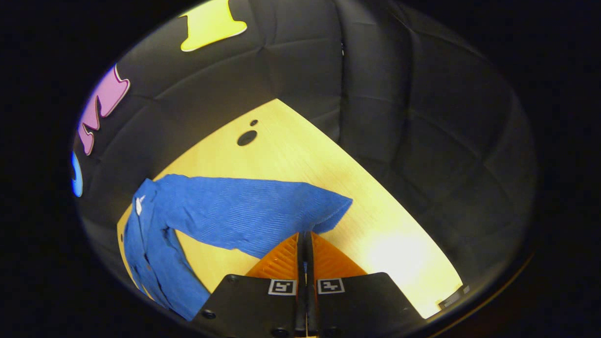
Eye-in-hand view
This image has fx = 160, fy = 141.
The table at <292, 150> — depth? In cm, please. A rough figure will do.
29
Between the spot at pixel <212, 93> and the spot at pixel <286, 185>, which is at greater depth?
spot at pixel <212, 93>
Guess how far the spot at pixel <391, 269> is from the lens. In cm, please. A rough figure will do.
13
